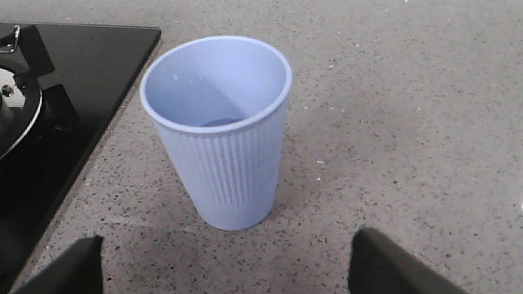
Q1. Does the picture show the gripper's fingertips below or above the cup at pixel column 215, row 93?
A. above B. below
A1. B. below

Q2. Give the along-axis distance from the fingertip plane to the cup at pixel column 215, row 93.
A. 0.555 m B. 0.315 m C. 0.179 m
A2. C. 0.179 m

